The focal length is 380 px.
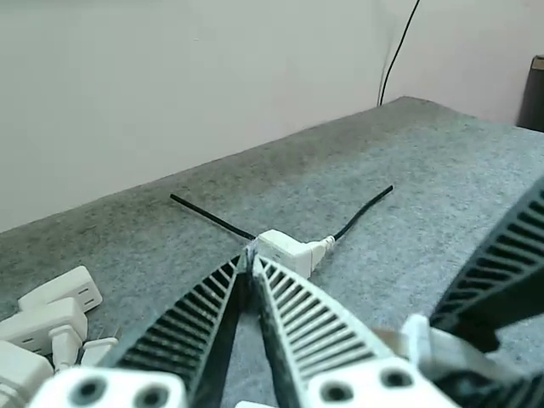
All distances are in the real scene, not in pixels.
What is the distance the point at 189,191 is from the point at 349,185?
0.611 ft

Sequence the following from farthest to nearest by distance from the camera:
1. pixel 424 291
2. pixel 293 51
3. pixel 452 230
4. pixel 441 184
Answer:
1. pixel 293 51
2. pixel 441 184
3. pixel 452 230
4. pixel 424 291

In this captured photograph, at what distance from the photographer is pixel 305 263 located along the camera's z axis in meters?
0.311

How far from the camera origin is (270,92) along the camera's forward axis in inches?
21.28

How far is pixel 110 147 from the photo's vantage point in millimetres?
432

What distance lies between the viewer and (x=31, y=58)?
14.08 inches

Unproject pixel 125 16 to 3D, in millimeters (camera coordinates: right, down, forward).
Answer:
(-150, -191, 393)

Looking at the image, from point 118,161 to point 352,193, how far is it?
26.9 centimetres

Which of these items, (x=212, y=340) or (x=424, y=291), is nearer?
(x=212, y=340)

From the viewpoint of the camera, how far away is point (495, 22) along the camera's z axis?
2.761 ft

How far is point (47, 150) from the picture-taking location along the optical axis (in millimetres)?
394

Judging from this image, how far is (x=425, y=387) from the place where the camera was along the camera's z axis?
72 millimetres

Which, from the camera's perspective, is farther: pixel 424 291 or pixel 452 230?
pixel 452 230

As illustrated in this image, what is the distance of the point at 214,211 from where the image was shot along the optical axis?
407 millimetres

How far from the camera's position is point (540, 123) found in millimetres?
1020

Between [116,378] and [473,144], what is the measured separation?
556 mm

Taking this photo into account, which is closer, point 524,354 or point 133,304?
point 524,354

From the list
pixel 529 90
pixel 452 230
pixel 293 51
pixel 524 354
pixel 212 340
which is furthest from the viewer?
pixel 529 90

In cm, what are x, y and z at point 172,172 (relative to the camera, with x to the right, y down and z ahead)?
(-12.7, -4.0, 49.0)

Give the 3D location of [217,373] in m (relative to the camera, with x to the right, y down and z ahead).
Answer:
(-0.014, 0.042, 0.096)

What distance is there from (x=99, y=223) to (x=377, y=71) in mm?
511

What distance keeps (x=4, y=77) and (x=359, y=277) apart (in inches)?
14.27

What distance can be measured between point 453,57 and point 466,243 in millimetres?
595
